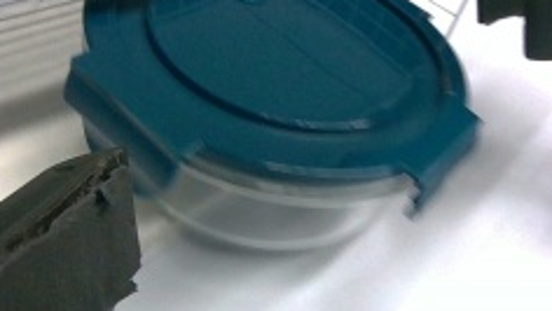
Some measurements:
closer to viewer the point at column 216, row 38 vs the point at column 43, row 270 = point at column 43, row 270
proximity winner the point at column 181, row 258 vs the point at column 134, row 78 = point at column 134, row 78
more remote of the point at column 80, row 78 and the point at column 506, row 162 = point at column 506, row 162
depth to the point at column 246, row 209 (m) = 0.199
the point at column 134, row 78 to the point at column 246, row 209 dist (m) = 0.067
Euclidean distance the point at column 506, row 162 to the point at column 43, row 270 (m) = 0.291
